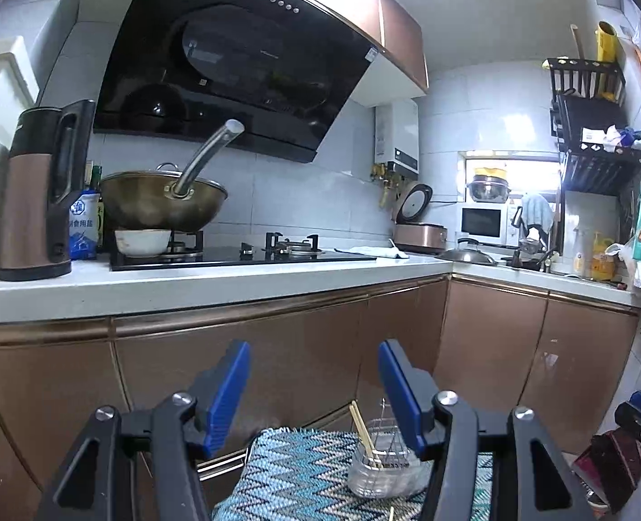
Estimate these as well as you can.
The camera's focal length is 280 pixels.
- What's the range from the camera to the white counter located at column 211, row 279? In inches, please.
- 15.3 inches
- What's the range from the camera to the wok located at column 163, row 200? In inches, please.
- 18.4 inches
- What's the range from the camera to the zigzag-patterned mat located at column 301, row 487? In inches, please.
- 13.8 inches
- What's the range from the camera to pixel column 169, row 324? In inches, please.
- 13.8 inches
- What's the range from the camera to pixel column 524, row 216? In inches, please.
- 41.9 inches
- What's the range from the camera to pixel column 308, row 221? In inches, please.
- 49.5 inches
